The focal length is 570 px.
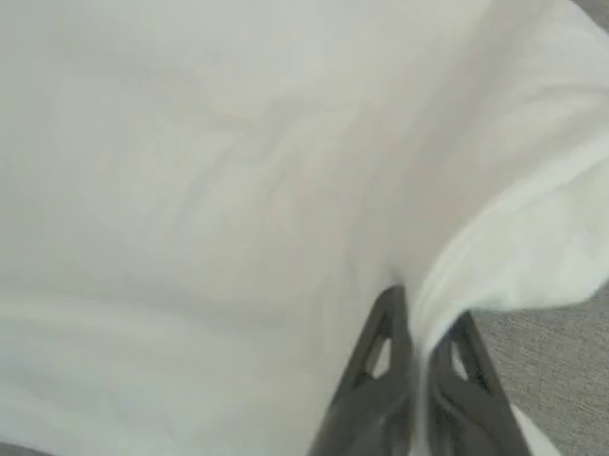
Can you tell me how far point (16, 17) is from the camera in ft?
0.742

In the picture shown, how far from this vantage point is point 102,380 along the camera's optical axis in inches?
8.07

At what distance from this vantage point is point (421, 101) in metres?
0.203

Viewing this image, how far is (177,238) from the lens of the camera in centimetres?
20.7

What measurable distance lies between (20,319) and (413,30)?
171mm

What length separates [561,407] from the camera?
19.4 cm

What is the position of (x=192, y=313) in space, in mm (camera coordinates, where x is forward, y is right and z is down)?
(204, -38, 30)

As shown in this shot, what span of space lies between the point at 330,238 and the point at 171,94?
7.8 cm

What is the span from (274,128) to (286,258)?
0.048 m

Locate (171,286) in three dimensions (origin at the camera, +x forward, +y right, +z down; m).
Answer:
(0.206, -0.045, 0.020)

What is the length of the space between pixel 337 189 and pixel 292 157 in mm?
20

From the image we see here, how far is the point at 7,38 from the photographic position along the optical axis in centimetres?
22.5

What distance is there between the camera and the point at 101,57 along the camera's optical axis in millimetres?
220

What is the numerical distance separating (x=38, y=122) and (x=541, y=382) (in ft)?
0.663

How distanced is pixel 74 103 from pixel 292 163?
8.0 cm

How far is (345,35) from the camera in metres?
0.212

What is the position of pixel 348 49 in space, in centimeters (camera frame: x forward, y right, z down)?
(21.1, 1.7, -6.5)

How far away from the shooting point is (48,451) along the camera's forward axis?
0.210 metres
